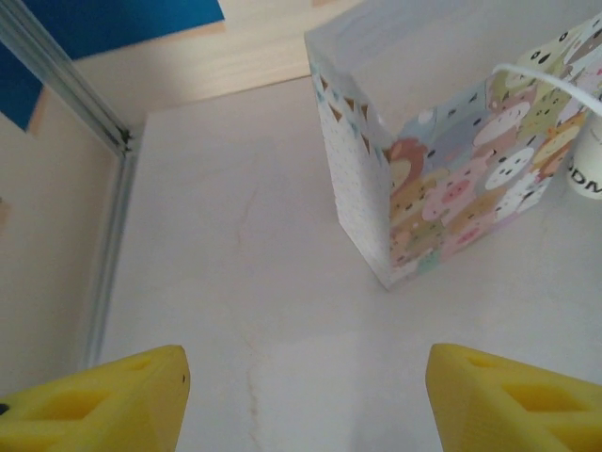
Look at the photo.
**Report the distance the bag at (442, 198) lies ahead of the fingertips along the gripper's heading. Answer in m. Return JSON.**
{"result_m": 0.198}

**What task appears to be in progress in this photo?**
Possibly approaching a patterned paper bag; the exact task is unclear

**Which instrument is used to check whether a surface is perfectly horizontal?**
A spirit level

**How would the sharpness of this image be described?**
Somewhat soft and slightly blurry

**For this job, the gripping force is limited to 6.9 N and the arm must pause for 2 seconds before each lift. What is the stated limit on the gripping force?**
6.9 N

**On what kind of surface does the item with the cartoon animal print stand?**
It stands on a pale, light-coloured flat surface.

